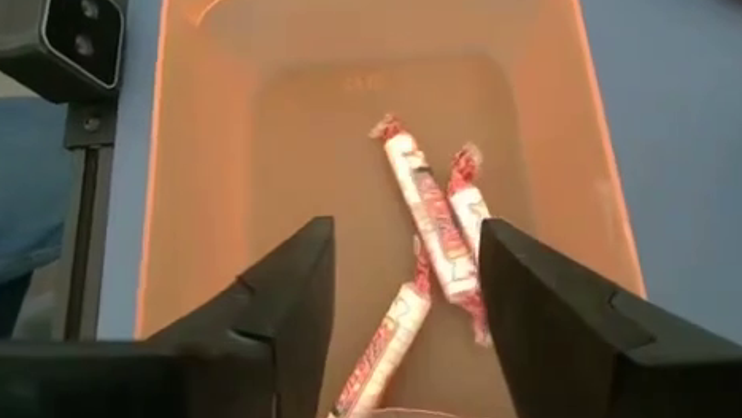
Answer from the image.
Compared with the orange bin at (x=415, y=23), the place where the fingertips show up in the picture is lower.
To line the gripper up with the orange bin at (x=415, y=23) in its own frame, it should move 0.3 in to the right and 1.2 in up.
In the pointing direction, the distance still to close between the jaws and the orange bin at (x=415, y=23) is 4.4 in.
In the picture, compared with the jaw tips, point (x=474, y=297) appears lower.
